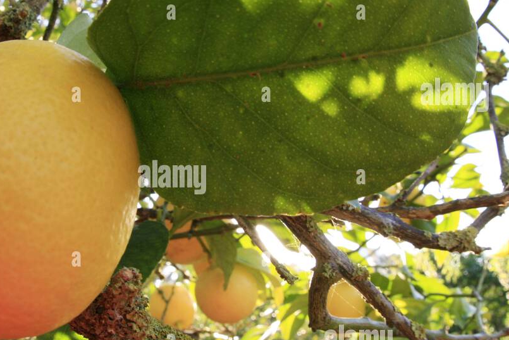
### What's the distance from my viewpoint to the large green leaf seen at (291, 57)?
Around 258 millimetres

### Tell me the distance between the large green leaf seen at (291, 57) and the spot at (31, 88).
Around 76 millimetres

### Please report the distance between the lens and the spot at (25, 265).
Around 248 millimetres

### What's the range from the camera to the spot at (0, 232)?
Around 245 millimetres

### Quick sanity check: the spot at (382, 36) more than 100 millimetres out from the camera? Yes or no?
Yes

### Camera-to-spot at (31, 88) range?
Around 258 millimetres

